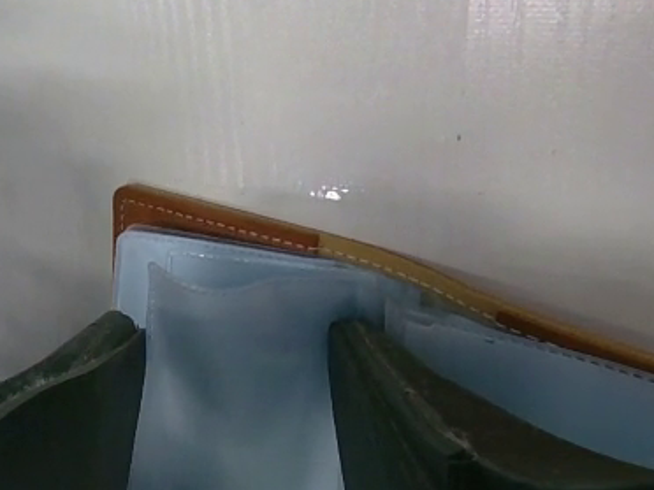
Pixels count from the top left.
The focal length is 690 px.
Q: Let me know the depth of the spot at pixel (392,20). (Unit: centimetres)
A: 13.3
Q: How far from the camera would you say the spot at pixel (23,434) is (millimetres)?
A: 76
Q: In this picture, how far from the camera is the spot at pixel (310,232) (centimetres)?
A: 15.3
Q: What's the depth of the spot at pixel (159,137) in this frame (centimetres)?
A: 16.5
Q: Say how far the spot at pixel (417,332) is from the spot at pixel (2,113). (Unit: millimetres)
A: 132
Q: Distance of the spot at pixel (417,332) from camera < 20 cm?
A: yep
